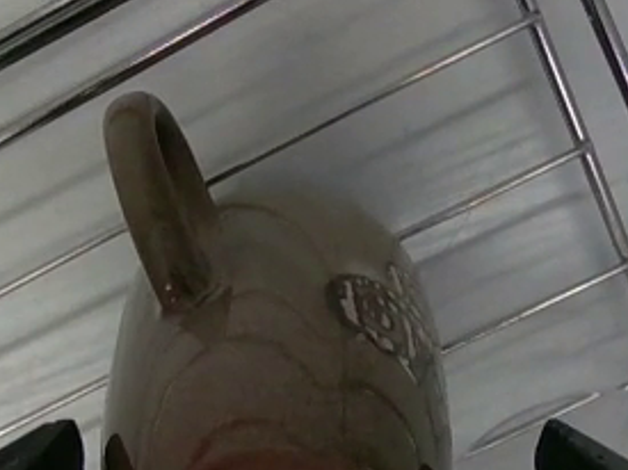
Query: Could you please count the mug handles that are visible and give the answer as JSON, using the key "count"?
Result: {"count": 1}
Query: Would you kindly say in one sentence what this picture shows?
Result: It shows a close-up of a brownish-grey mug with a raised emblem, resting on a metal wire rack.
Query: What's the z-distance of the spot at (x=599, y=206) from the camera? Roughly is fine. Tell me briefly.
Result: About 215 millimeters.
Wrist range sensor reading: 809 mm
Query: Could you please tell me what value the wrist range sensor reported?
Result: 809 mm
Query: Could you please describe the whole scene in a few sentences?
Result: A glazed, brownish-grey mug with a looped handle and a raised emblem on its side sits against a rack of shiny metal wires. Behind the wires is a plain grey surface marked with soft shadows. Dark tips, probably parts of the gripper, show at the bottom corners of the view.
